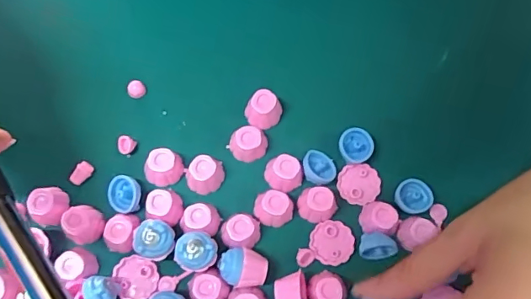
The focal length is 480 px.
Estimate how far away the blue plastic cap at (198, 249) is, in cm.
23.7
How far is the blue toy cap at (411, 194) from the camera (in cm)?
26.2
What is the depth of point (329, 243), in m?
0.254
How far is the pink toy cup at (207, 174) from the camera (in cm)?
25.8
